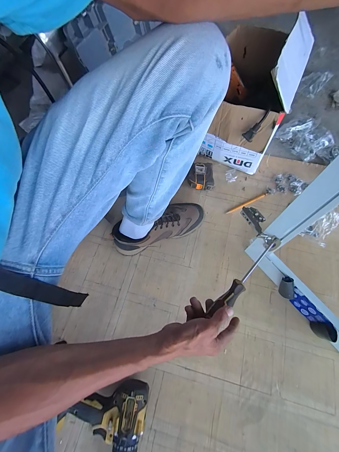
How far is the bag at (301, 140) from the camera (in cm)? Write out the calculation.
Opposite edges: (286, 123), (319, 155)
Real size ≈ 15.5 cm
Size in the image = √((319 − 286)² + (155 − 123)²) = 46 px
Focal length ≈ 220 px
Distance = focal length × real size / size in the image = 220 × 15.5 / 46 = 74.1 cm
